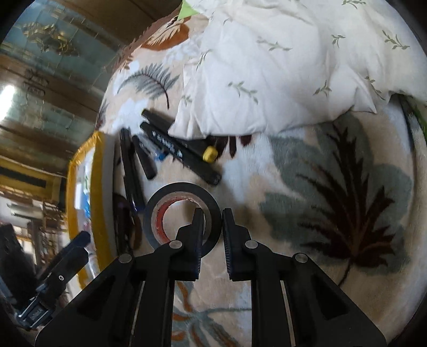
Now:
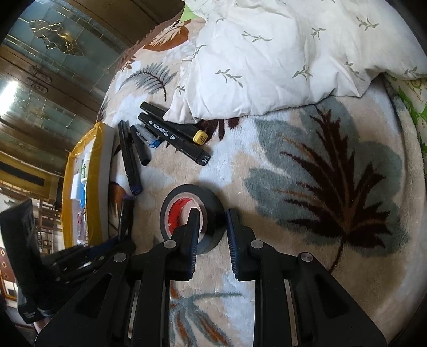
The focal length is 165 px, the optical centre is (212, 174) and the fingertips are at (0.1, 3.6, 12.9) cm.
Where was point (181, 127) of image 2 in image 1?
[189, 142]
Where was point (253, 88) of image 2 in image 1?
[269, 105]
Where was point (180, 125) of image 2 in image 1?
[187, 141]
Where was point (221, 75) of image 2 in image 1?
[234, 89]
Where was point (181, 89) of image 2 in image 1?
[186, 100]
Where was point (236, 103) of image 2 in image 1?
[250, 121]
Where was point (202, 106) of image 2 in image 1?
[212, 121]
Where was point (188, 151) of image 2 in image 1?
[197, 169]
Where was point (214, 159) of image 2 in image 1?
[226, 179]
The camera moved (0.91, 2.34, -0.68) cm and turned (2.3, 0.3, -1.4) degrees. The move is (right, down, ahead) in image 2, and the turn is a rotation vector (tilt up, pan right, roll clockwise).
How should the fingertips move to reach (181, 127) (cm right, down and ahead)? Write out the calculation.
Match in image 1: (189, 142)
Lens distortion: too large to triangulate
Depth ≈ 16.1 cm
Right of the camera ≈ -3.1 cm
Down from the camera ≈ -4.8 cm
Offset = (right, down, depth) − fingertips = (-3.1, -4.8, 16.1) − (0.1, 3.6, 12.9) = (-3.2, -8.4, 3.2) cm
Would closing now pinch that exact spot? no
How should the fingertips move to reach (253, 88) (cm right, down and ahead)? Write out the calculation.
Match in image 1: (269, 105)
Lens distortion: too large to triangulate
Depth ≈ 11.4 cm
Right of the camera ≈ 3.2 cm
Down from the camera ≈ -6.8 cm
Offset = (right, down, depth) − fingertips = (3.2, -6.8, 11.4) − (0.1, 3.6, 12.9) = (3.1, -10.4, -1.5) cm
Would closing now pinch that exact spot? no
